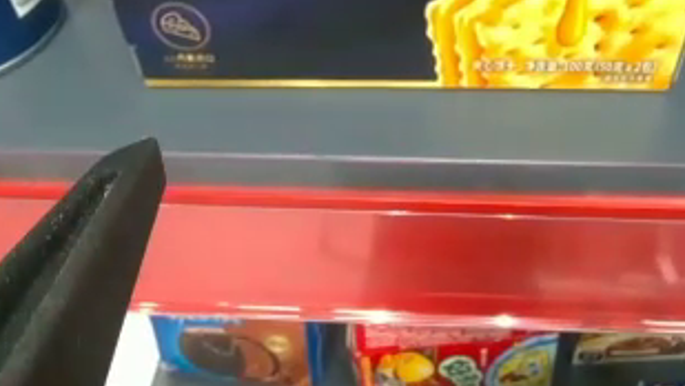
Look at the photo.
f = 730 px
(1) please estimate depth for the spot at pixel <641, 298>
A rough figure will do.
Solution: 20 centimeters
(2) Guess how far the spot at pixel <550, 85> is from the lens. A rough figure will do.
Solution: 21 centimeters
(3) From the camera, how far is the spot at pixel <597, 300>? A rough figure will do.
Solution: 20 centimeters
